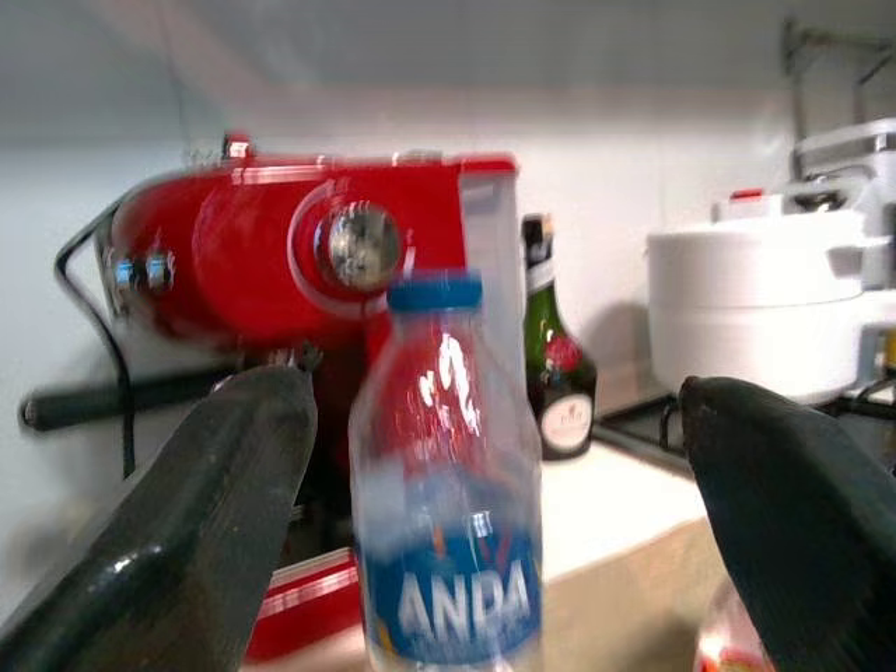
### In standard image coordinates, is the x value of the red coffee machine near <254, 252> greater than half the image width?
Options: no | yes
no

### Which of the blue cap near <430, 290> or the dark green bottle near <562, 374> could the wrist camera touch with a shorter straight move?
Options: the blue cap | the dark green bottle
the blue cap

